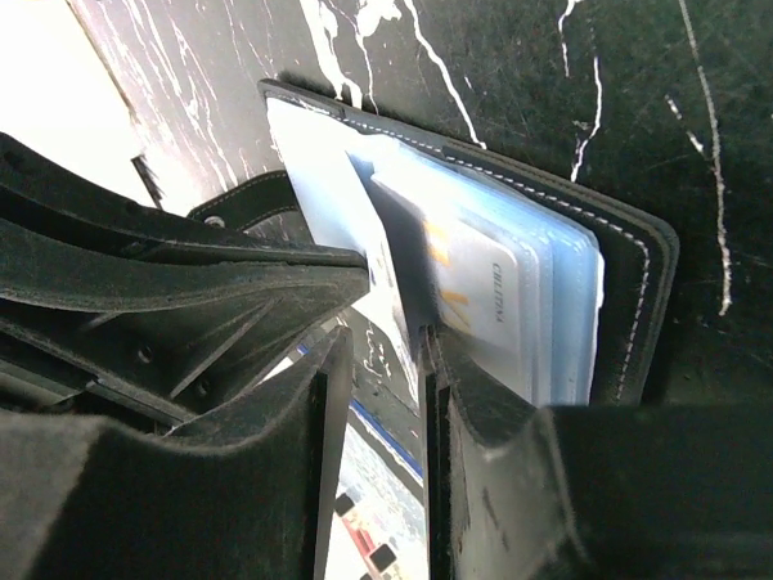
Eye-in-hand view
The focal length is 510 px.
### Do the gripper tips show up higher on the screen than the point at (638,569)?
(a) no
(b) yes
(b) yes

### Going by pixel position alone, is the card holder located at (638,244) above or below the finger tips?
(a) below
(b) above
(b) above

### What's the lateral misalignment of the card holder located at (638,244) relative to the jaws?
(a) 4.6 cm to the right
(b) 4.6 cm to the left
(a) 4.6 cm to the right

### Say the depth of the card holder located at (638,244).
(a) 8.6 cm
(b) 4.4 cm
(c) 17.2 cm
(a) 8.6 cm

